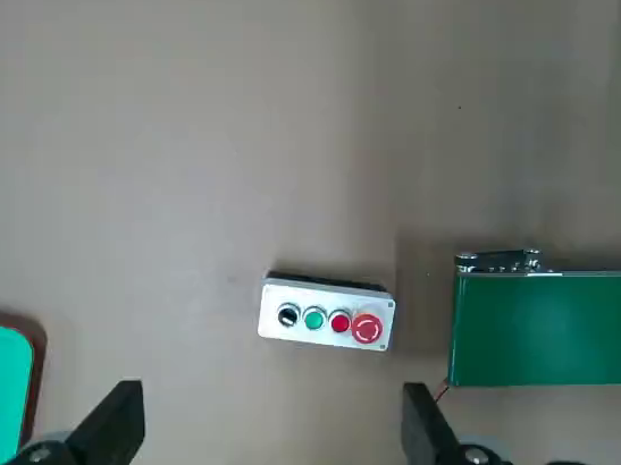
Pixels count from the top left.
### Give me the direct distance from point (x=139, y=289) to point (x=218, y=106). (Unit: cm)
27.8

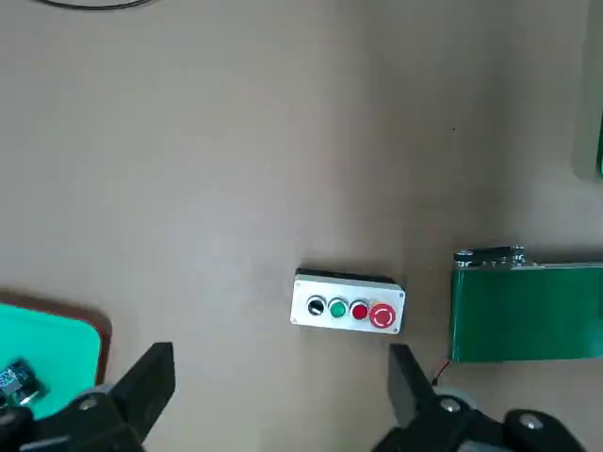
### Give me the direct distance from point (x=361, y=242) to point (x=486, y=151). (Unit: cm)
25.0

